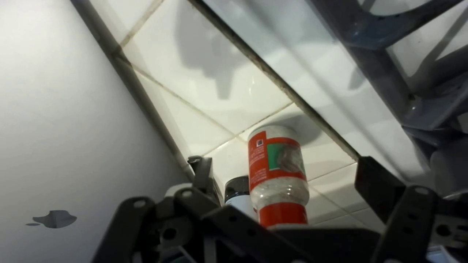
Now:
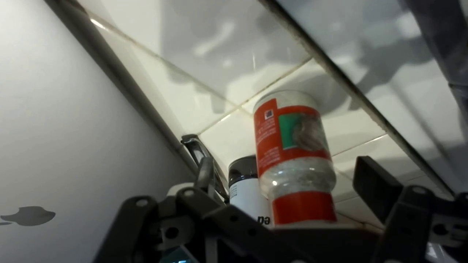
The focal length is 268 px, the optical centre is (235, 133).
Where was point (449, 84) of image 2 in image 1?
[402, 126]
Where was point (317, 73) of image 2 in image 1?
[298, 114]
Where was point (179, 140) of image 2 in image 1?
[186, 160]
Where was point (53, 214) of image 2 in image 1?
[75, 218]
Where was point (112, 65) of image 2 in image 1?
[142, 100]
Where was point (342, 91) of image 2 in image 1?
[317, 127]
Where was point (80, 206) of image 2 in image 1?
[97, 212]
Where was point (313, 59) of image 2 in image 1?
[294, 103]
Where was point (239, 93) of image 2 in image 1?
[237, 125]
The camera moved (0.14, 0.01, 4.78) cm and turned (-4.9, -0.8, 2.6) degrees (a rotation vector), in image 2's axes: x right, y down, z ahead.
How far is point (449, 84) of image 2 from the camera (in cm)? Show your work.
Match in image 1: (402, 126)
Lens distortion: small
With the camera's turn undone = (402, 126) rotated by (4.9, 0.8, -2.6) degrees = (407, 95)
Shift in x = 407 - 449 = -42 px
Pixels from centre = 407 - 235 = 172 px
Depth = (focal length * move right - pixels from centre * move ahead) / shift = (268 * 0.14 - 172 * 4.78) / (-42) = (37.52 - 822.16) / (-42) = -784.64 / (-42) = 18.7 cm
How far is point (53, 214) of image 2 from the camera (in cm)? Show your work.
Match in image 1: (75, 218)
Lens distortion: small
With the camera's turn undone = (75, 218) rotated by (4.9, 0.8, -2.6) degrees = (87, 200)
Shift in x = 87 - 53 = 34 px
Pixels from centre = 87 - 235 = -148 px
Depth = (focal length * move right - pixels from centre * move ahead) / shift = (268 * 0.14 - (-148) * 4.78) / 34 = (37.52 - (-707.44)) / 34 = 744.96 / 34 = 21.9 cm
